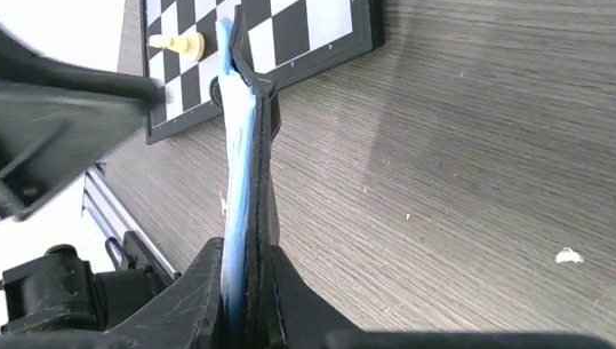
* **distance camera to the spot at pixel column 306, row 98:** 342 millimeters
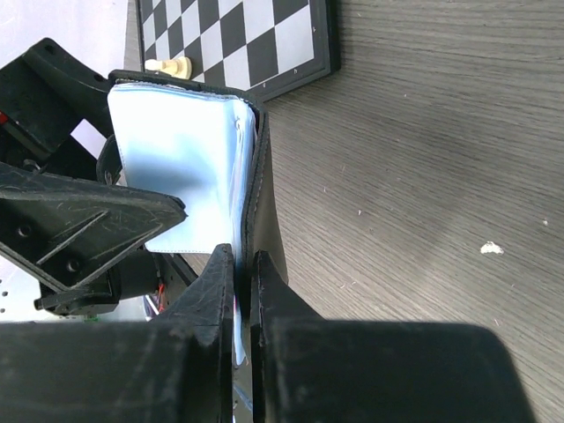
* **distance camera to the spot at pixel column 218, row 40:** 335 millimeters
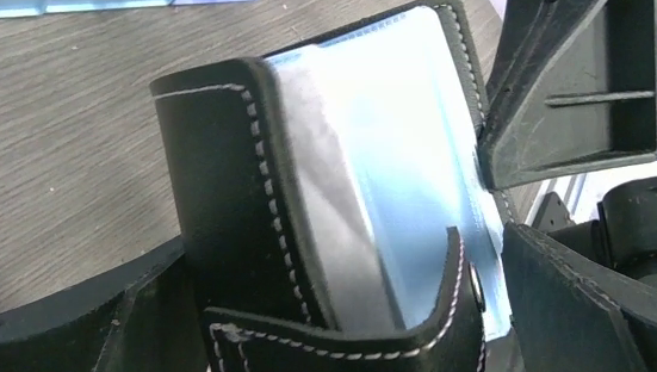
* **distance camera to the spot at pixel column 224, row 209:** 101 millimeters
